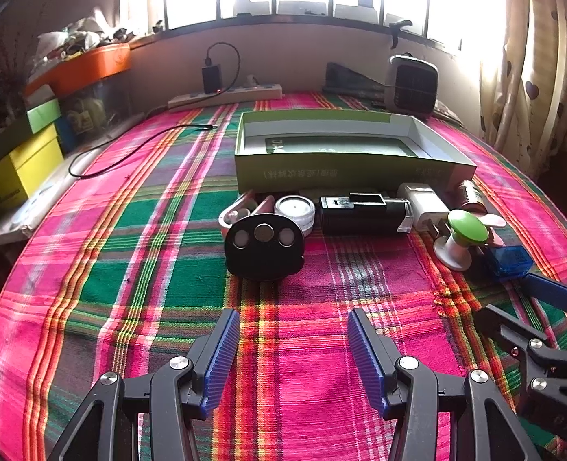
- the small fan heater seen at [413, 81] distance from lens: 0.393 meters.
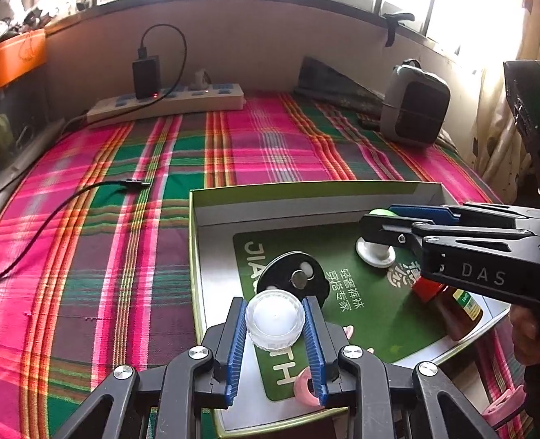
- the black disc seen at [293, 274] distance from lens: 0.136 meters.
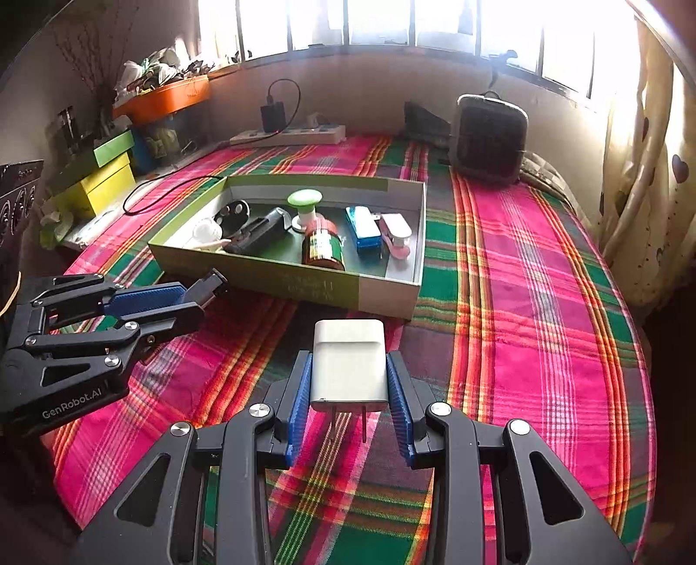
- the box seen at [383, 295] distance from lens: 0.169 meters.
